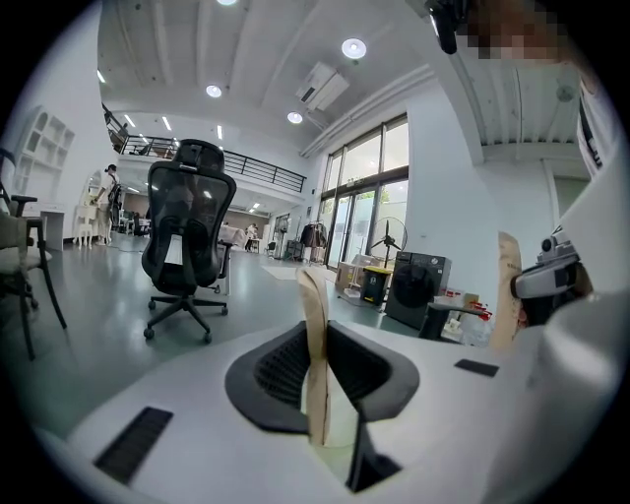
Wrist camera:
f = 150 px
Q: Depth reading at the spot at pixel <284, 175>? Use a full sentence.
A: The spot at pixel <284, 175> is at a depth of 17.9 ft.
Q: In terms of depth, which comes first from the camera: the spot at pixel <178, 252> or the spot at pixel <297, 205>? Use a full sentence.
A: In this photo, of the spot at pixel <178, 252> and the spot at pixel <297, 205>, the one closer to the camera is the spot at pixel <178, 252>.
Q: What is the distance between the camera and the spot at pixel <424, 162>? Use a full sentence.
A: The spot at pixel <424, 162> lies at roughly 6.7 ft from the camera.
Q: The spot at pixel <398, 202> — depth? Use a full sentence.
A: Measured from the camera, the spot at pixel <398, 202> is 9.3 ft away.
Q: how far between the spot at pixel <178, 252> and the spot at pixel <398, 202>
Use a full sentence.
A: The vector from the spot at pixel <178, 252> to the spot at pixel <398, 202> has a length of 11.4 ft.
